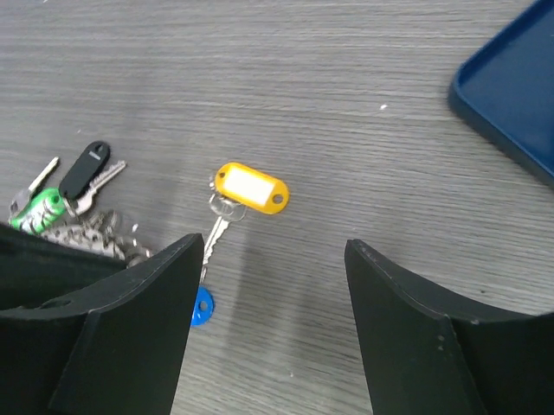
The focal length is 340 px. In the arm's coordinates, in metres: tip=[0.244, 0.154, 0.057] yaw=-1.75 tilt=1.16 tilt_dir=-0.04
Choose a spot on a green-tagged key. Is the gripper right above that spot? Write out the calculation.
Green-tagged key: pixel (45, 209)
Going straight down, the gripper lands at: (295, 259)
Offset right in the picture ≈ -0.171 m
Offset up in the picture ≈ 0.035 m
Picture right, in the arm's axes = (cos(yaw), sin(yaw)) = (cos(-1.75), sin(-1.75)) = (-0.178, -0.984)
Picture up, in the arm's axes = (-sin(yaw), cos(yaw)) = (0.984, -0.178)
Move = offset right * picture right + offset up * picture up = -0.171 * (-0.178, -0.984) + 0.035 * (0.984, -0.178) = (0.065, 0.162) m
New position = tip + move = (0.244, 0.154) + (0.065, 0.162) = (0.309, 0.316) m
Distance to move = sqrt(0.065^2 + 0.162^2) = 0.175 m
Lined up (within 0.02 m)? 0.175 >= 0.02, so no
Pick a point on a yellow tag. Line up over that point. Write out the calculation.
Yellow tag: pixel (241, 183)
Going straight down, the gripper lands at: (295, 259)
Offset right in the picture ≈ -0.031 m
Offset up in the picture ≈ 0.044 m
Picture right, in the arm's axes = (cos(yaw), sin(yaw)) = (cos(-1.75), sin(-1.75)) = (-0.178, -0.984)
Picture up, in the arm's axes = (-sin(yaw), cos(yaw)) = (0.984, -0.178)
Move = offset right * picture right + offset up * picture up = -0.031 * (-0.178, -0.984) + 0.044 * (0.984, -0.178) = (0.049, 0.023) m
New position = tip + move = (0.244, 0.154) + (0.049, 0.023) = (0.293, 0.177) m
Distance to move = sqrt(0.049^2 + 0.023^2) = 0.054 m
Lined up to begin with (within 0.02 m)? 0.054 >= 0.02, so no
